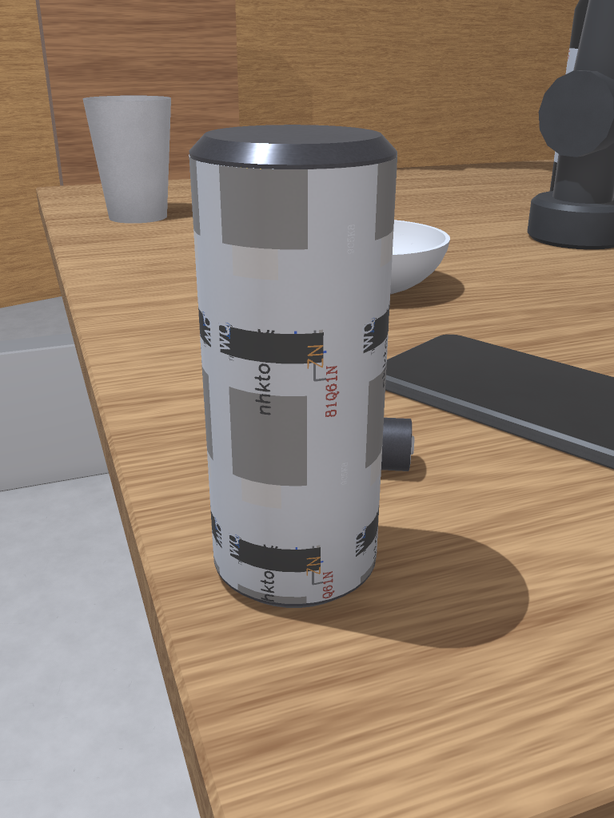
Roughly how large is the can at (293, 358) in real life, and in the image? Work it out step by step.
Physical size: about 13.6 cm
Endpoints: (293, 125), (293, 607)
Apparent size = 607 - 125 = 482 px
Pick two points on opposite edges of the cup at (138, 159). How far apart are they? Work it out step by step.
Physical size: about 6.5 cm
Endpoints: (96, 159), (168, 159)
Apparent size = 168 - 96 = 72 px
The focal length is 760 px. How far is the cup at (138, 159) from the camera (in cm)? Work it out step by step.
Distance from the camera = focal length * physical size / apparent size = 760 * 6.5 / 72 = 68.6 cm
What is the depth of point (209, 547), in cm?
26.0
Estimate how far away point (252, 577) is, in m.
0.226
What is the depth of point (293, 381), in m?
0.195
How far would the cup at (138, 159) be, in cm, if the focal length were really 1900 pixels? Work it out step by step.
Distance from the camera = focal length * physical size / apparent size = 1900 * 6.5 / 72 = 171.5 cm
